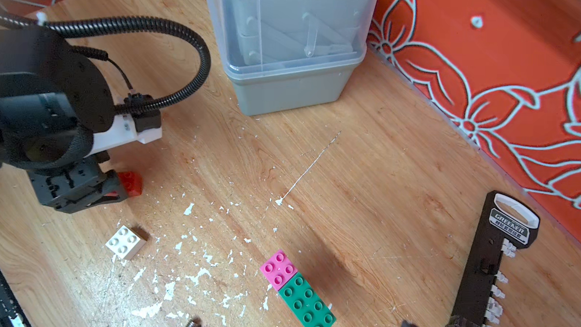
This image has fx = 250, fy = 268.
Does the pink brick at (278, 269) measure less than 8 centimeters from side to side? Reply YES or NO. YES.
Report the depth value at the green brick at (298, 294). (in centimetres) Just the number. 27.4
